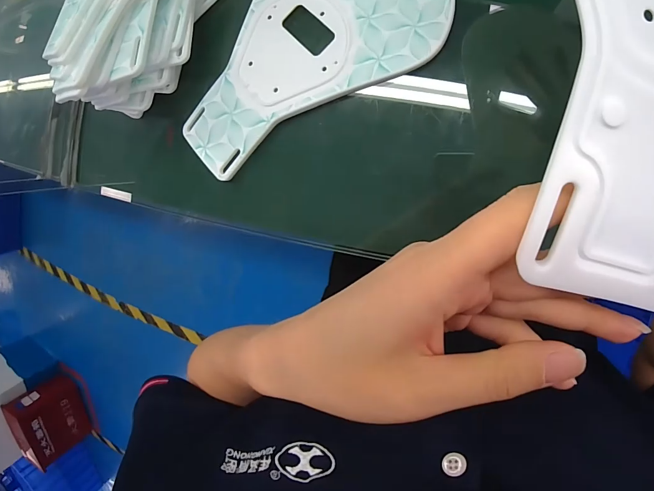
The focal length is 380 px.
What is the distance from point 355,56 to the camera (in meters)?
0.265

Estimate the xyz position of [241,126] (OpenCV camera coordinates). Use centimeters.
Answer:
(-7.4, -9.5, 30.1)

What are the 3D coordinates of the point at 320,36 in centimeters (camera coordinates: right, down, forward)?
(-1.3, -16.2, 27.0)

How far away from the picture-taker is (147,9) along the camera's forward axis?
234 mm

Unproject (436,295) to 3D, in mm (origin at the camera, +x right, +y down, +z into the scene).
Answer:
(31, 15, 106)

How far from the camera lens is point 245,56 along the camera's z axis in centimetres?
29.0

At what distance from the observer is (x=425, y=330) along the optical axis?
11.0 centimetres

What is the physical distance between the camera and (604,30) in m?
0.068

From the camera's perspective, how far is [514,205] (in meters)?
0.102

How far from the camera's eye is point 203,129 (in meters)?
0.313

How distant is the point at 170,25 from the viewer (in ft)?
0.860

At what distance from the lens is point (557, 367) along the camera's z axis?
9.9cm
